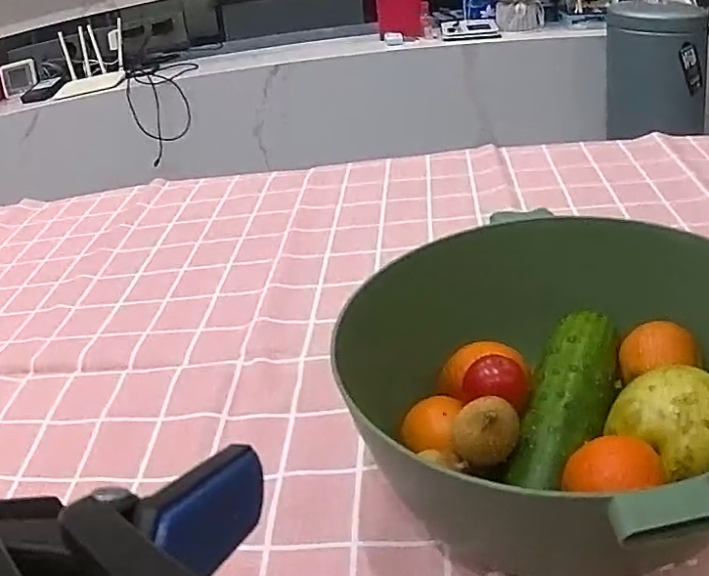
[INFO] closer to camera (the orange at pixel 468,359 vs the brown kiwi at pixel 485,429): the brown kiwi
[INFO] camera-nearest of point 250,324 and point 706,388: point 706,388
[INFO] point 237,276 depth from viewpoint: 54.4 cm
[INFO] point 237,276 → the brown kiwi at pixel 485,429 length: 31.2 cm
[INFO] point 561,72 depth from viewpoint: 173.6 cm
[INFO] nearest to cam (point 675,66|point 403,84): point 675,66
